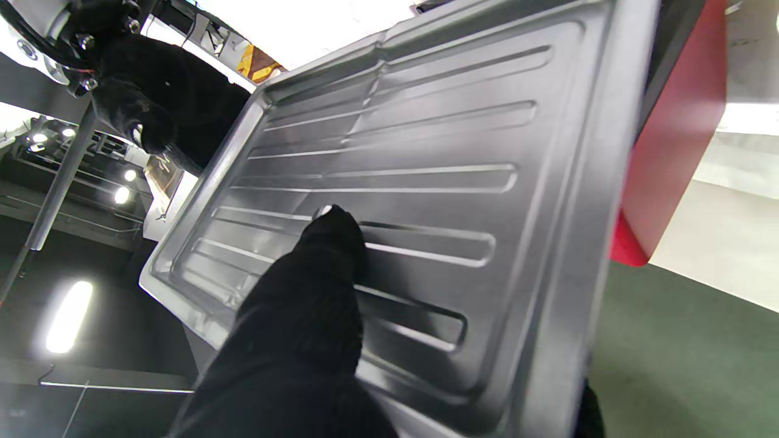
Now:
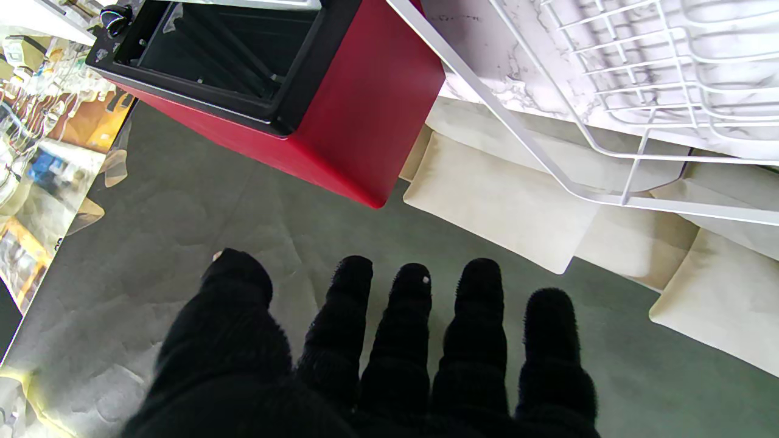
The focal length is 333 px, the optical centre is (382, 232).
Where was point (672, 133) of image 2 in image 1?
out of view
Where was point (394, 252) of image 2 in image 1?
[602, 309]
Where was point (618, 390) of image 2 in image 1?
out of view
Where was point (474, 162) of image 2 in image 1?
[719, 203]
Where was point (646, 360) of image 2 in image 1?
out of view
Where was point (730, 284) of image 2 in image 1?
out of view
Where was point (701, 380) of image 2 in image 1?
out of view
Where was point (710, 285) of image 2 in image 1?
out of view
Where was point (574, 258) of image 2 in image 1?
out of view
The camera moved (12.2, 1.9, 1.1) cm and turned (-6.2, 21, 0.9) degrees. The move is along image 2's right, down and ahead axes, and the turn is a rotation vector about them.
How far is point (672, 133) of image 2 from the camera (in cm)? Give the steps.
Same point in image 1: out of view, so can't triangulate
Depth by eye ≈ 33.2 cm
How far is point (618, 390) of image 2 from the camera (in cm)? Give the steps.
Same point in image 1: out of view, so can't triangulate
Depth by eye ≈ 47.2 cm
